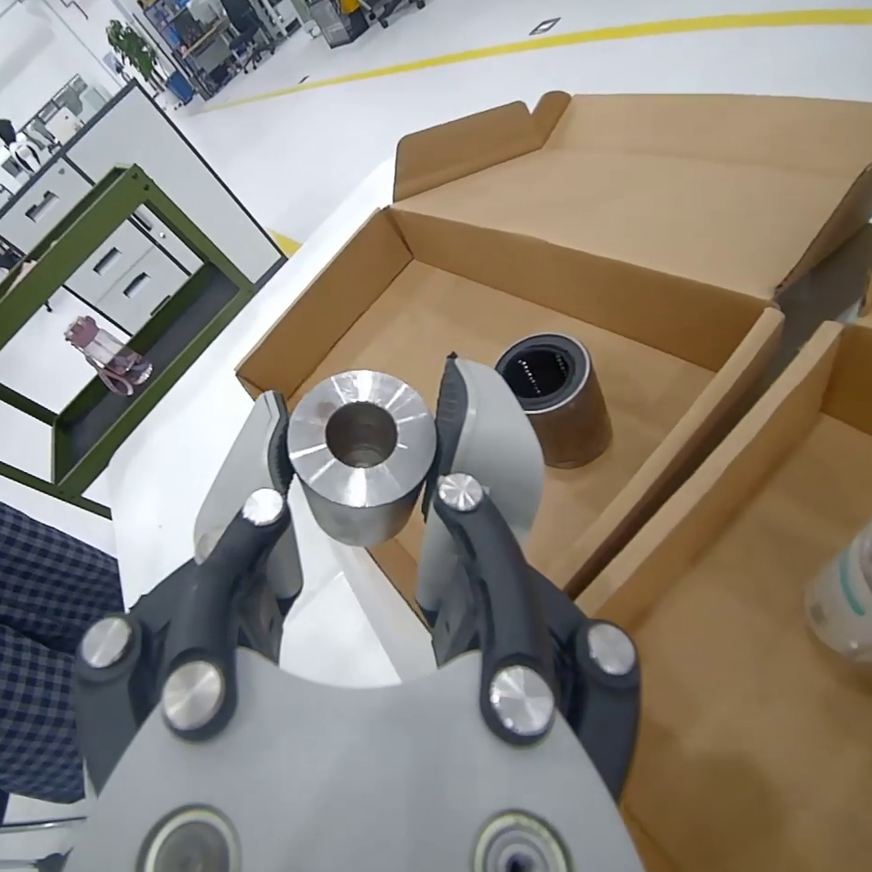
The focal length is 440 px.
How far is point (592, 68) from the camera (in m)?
1.53
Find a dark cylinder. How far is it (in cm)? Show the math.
Location: (550, 374)
Edge pixels: (529, 336), (594, 458)
Apparent size = sqrt((594 - 529)^2 + (458 - 336)^2) = 138 px
Actual size ≈ 8.1 cm
Distance = focal length * actual size / apparent size = 440 * 8.1 / 138 = 25.8 cm
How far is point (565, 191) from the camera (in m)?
0.33
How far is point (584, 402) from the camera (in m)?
0.21
